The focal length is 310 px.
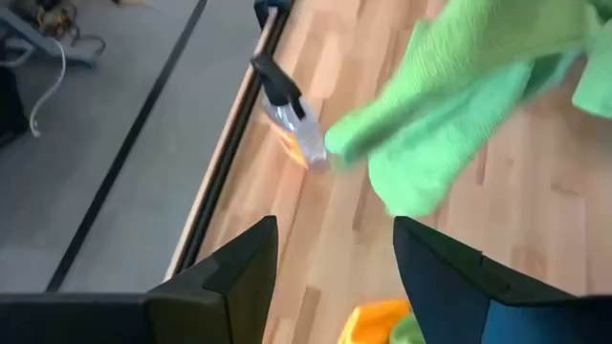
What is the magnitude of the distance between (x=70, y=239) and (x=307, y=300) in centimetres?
163.4

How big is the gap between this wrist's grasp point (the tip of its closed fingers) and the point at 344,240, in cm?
37.3

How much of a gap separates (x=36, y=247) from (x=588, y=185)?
2147 mm

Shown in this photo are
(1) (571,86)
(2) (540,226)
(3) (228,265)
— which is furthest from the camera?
(1) (571,86)

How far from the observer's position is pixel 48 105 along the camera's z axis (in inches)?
75.31

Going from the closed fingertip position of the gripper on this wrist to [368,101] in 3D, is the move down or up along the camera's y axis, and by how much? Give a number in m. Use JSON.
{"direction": "up", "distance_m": 0.149}

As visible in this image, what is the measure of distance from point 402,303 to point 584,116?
0.40 meters

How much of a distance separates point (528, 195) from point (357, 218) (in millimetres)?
249

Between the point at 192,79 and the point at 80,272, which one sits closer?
the point at 80,272

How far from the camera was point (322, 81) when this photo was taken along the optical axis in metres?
0.58

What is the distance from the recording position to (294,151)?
0.48 m

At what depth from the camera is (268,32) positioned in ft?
2.05

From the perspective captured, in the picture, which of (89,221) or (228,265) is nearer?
(228,265)

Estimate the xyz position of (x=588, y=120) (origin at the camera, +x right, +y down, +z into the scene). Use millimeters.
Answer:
(425, -83, 466)

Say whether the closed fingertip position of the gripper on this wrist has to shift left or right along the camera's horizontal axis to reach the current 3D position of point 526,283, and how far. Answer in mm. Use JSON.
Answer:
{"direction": "right", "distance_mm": 34}

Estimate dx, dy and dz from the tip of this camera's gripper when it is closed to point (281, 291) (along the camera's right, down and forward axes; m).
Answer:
(-0.051, 0.155, 0.352)

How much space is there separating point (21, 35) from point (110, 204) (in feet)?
4.17

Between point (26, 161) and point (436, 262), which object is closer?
point (436, 262)

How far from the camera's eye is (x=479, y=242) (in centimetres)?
43.7

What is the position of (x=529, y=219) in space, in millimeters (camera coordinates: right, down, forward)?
(312, 62, 435)

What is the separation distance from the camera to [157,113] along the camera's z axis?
1736mm

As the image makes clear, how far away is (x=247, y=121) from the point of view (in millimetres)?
572

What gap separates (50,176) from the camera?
171.6cm

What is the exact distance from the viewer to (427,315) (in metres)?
0.08

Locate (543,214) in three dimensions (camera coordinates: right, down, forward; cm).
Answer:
(33.2, 5.5, 43.3)

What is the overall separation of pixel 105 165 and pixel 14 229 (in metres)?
0.57

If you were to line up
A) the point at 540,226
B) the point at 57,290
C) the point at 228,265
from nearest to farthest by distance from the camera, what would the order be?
the point at 228,265
the point at 540,226
the point at 57,290
